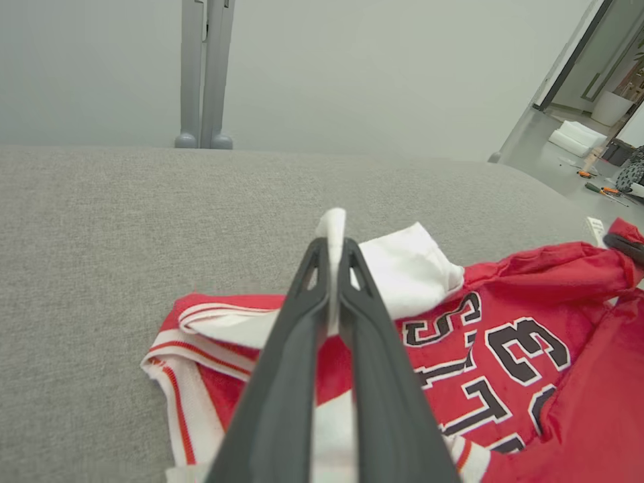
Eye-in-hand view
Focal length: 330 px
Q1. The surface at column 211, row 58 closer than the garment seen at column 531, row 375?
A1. no

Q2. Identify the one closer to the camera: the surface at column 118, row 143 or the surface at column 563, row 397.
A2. surface at column 563, row 397

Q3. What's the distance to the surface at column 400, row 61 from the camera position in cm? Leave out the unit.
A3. 72.0

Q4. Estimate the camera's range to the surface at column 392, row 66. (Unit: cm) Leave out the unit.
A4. 72.0

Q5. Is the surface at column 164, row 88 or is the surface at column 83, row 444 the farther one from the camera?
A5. surface at column 164, row 88

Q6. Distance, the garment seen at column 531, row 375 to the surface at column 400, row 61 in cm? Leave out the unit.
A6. 70.7

